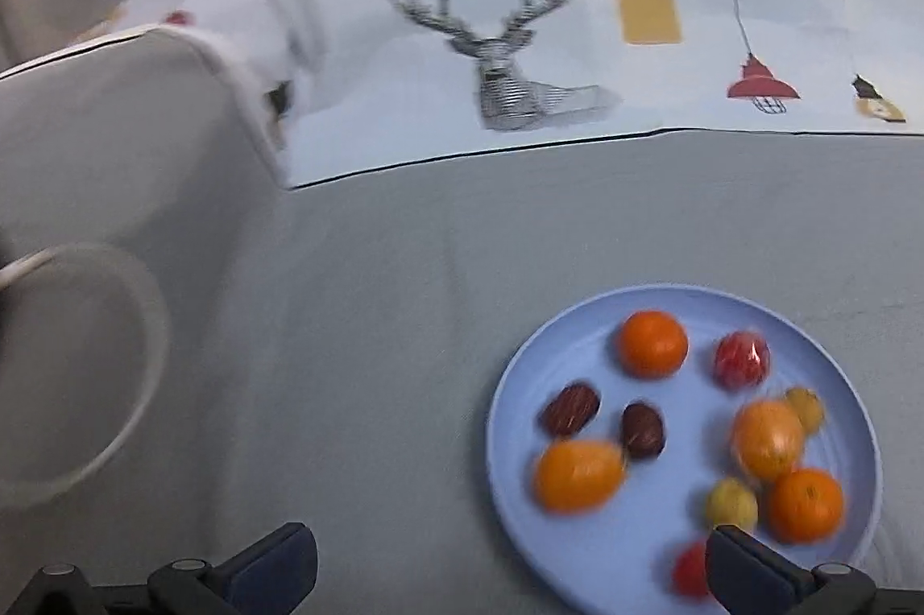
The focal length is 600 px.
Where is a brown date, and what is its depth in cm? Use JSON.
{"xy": [565, 416], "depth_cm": 29.5}
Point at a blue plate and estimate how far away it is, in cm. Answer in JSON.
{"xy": [611, 558], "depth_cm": 26.3}
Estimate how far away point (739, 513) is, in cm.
25.5
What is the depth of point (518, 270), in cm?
38.1
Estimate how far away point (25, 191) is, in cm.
20.2
